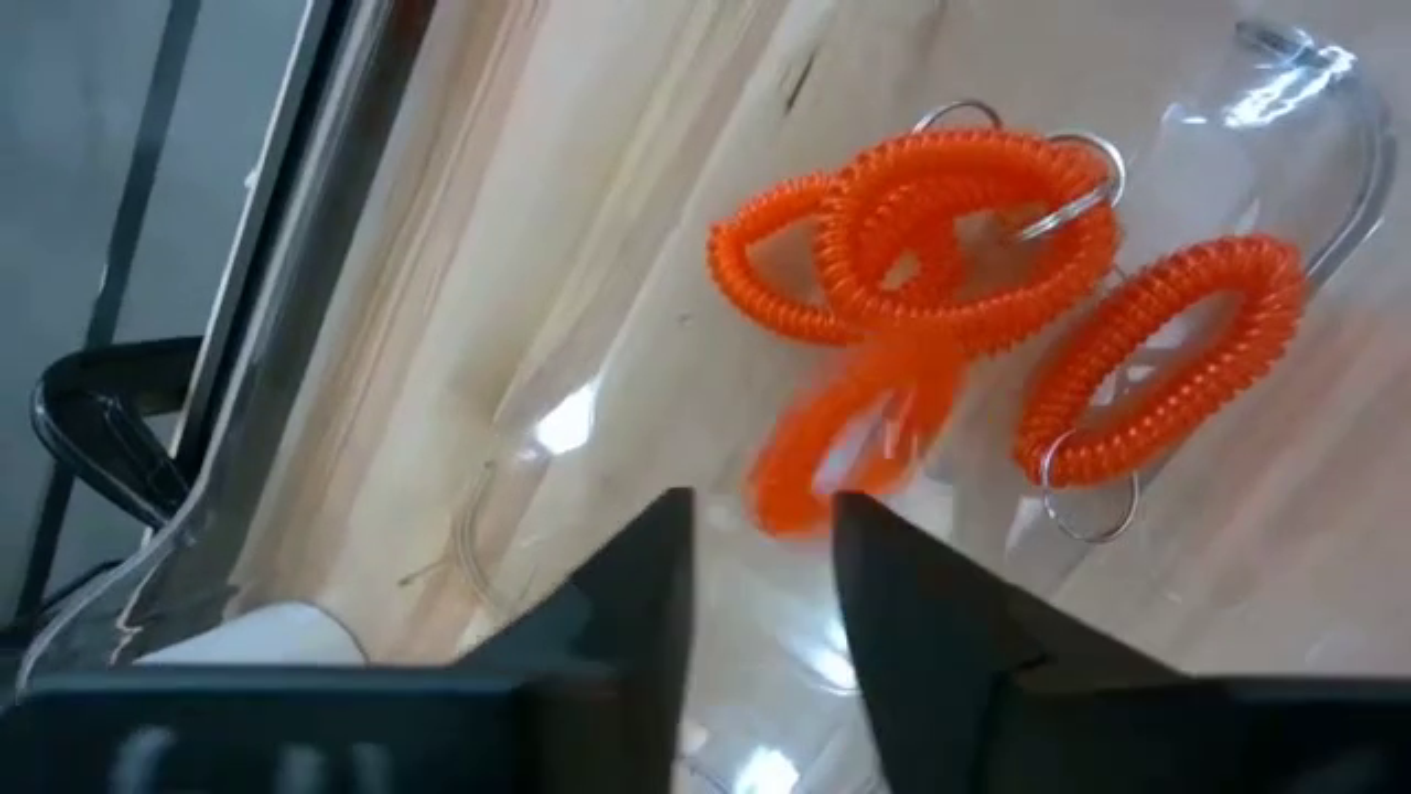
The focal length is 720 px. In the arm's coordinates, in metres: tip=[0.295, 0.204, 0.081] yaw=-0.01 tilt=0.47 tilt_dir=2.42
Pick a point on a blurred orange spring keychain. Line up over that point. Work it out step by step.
Blurred orange spring keychain: at (849, 442)
Where the gripper would land: (851, 472)
Gap right in the image ≈ 0.000 m
Gap up in the image ≈ 0.008 m
Image right, in the arm's axes = (cos(yaw), sin(yaw)) = (cos(-0.01), sin(-0.01)) = (1.000, -0.010)
Image up, in the arm's axes = (-sin(yaw), cos(yaw)) = (0.010, 1.000)
Move = gap right × image right + gap up × image up = 0.000 × (1.000, -0.010) + 0.008 × (0.010, 1.000) = (0.000, 0.008) m
New position = tip + move = (0.295, 0.204) + (0.000, 0.008) = (0.295, 0.212) m
Distance to move = √(0.000² + 0.008²) = 0.008 m
Lined up to begin with (within 0.02 m)? 0.008 < 0.02, so yes
